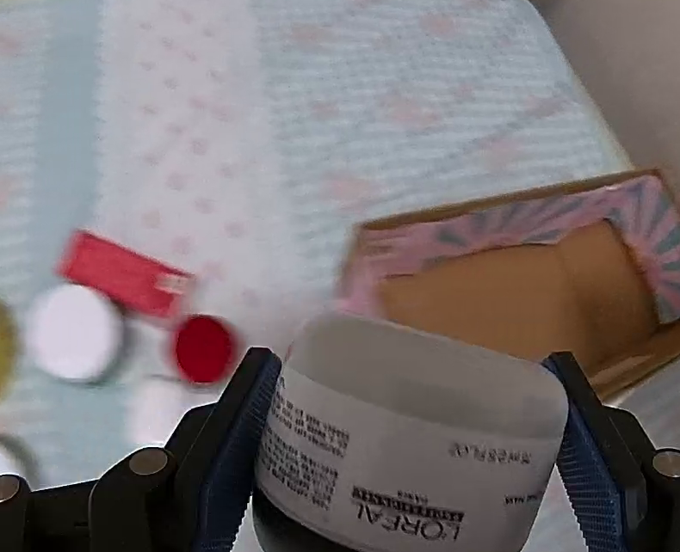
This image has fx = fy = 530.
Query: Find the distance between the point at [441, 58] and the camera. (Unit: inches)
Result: 21.9in
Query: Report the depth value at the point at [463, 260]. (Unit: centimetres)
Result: 45.7cm
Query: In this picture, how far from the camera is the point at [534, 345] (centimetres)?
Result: 43.8cm
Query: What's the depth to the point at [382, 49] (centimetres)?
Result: 54.7cm
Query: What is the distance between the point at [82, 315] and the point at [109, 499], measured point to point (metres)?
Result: 0.307m
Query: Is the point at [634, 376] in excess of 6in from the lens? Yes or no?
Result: yes
